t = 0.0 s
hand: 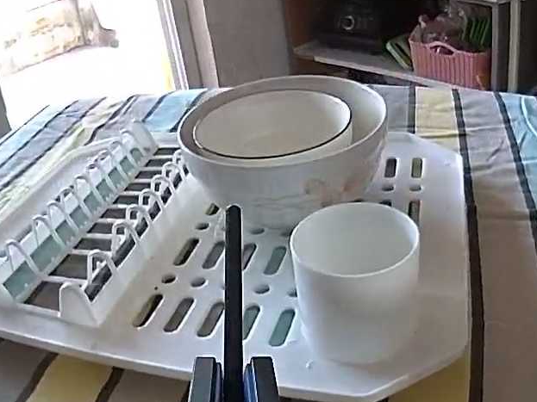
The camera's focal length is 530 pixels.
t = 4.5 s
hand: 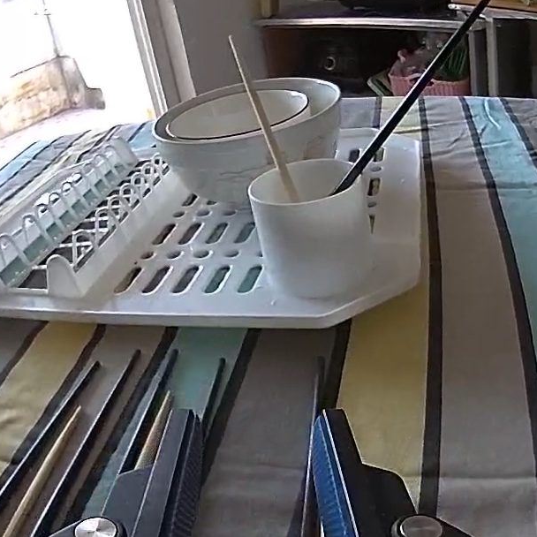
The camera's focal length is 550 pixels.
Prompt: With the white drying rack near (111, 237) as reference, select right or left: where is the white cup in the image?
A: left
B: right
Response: B

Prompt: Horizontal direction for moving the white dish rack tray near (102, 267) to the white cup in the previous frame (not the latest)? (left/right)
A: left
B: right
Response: B

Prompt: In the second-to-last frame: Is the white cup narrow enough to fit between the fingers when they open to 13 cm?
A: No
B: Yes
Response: B

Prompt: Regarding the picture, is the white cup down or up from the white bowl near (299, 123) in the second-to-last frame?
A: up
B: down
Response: B

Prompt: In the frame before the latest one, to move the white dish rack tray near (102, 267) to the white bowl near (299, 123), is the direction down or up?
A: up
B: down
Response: A

